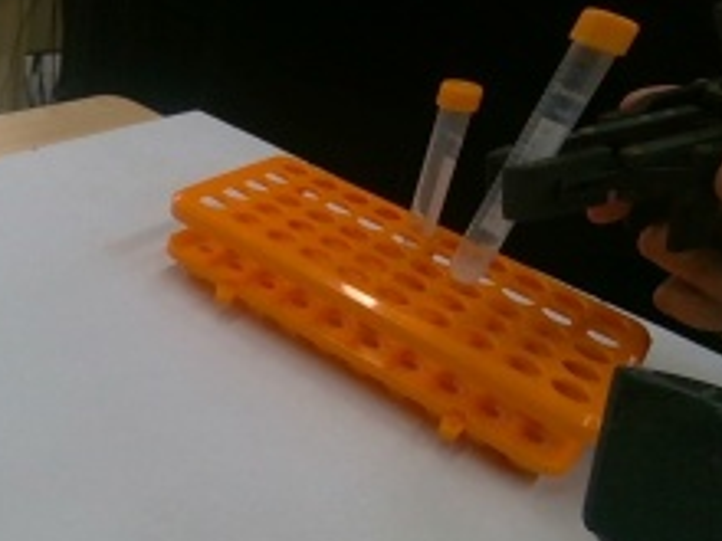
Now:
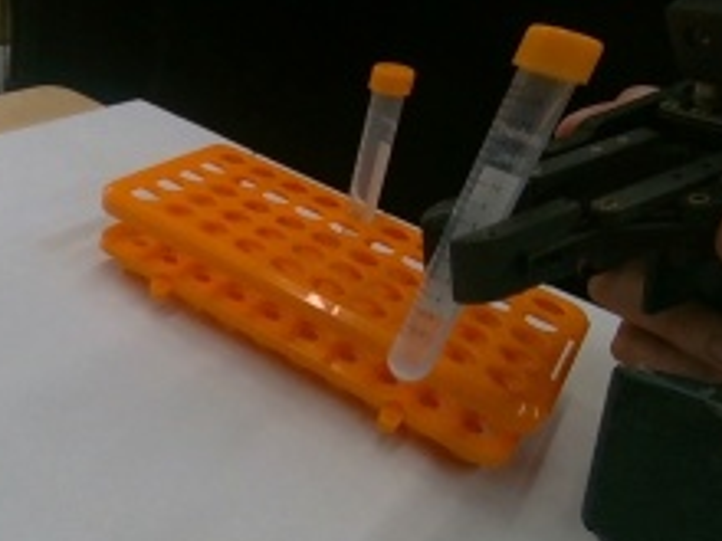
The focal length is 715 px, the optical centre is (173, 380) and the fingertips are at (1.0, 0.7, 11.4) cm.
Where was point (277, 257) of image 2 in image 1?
[341, 265]
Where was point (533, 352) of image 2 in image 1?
[596, 366]
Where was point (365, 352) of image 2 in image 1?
[427, 360]
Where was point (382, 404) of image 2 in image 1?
[443, 413]
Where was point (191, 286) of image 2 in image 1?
[257, 292]
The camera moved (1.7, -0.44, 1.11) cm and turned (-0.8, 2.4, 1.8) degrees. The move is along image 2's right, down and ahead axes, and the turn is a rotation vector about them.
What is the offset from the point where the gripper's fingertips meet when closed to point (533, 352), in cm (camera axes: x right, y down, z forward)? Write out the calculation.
Same point in image 1: (596, 366)
Lens distortion: small, but the point shifts too little to triangulate reliably
Depth ≈ 33.0 cm
Right of the camera = (x - centre x) × depth / focal length = (533 - 173) × 33.0 / 715 = 16.6 cm
Down from the camera = (y - centre y) × depth / focal length = (352 - 380) × 33.0 / 715 = -1.3 cm
From the fingertips = (right, down, depth) - fingertips = (16.6, -1.3, 33.0) - (1.0, 0.7, 11.4) = (15.6, -2.0, 21.6) cm
Is that point where the fingertips would close? no
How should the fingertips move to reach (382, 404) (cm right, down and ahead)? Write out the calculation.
Same point in image 1: (443, 413)
Lens distortion: small
With the camera's turn undone = (443, 413) rotated by (0.8, -2.4, -1.8) degrees = (410, 395)
Disparity in x = 410 - 382 = 28 px
Pixels from centre = 410 - 173 = 237 px
Depth = (focal length × move right - pixels from centre × move ahead) / disparity = (715 × 1.7 - 237 × 1.11) / 28 = (1215.5 - 263.07) / 28 = 952.43 / 28 = 34.0 cm
Right of the camera = (x - centre x) × depth / focal length = (382 - 173) × 34.0 / 715 = 9.9 cm
Down from the camera = (y - centre y) × depth / focal length = (404 - 380) × 34.0 / 715 = 1.1 cm
From the fingertips = (right, down, depth) - fingertips = (9.9, 1.1, 34.0) - (1.0, 0.7, 11.4) = (8.9, 0.4, 22.6) cm
Is that point where the fingertips would close? no
